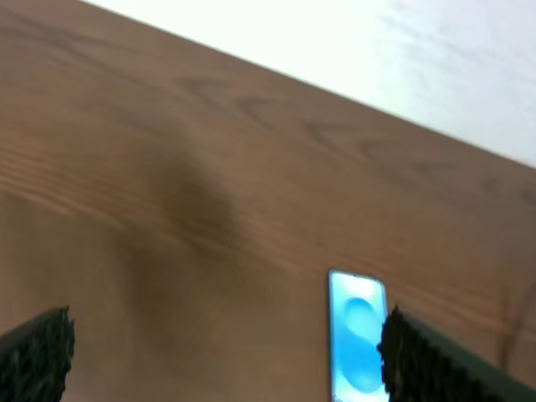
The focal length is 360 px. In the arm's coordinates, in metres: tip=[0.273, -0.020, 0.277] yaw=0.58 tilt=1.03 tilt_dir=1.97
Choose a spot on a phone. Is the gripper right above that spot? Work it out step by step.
Phone: at (357, 292)
Where the gripper would land: (136, 393)
Gap right in the image ≈ 0.243 m
Gap up in the image ≈ 0.114 m
Image right, in the arm's axes = (cos(yaw), sin(yaw)) = (cos(0.58), sin(0.58)) = (0.836, 0.548)
Image up, in the arm's axes = (-sin(yaw), cos(yaw)) = (-0.548, 0.836)
Move = gap right · image right + gap up · image up = 0.243 · (0.836, 0.548) + 0.114 · (-0.548, 0.836) = (0.141, 0.228) m
New position = tip + move = (0.273, -0.020) + (0.141, 0.228) = (0.414, 0.208) m
Length of the move = √(0.141² + 0.228²) = 0.268 m
Lined up (within 0.02 m)? 0.268 ≥ 0.02, so no
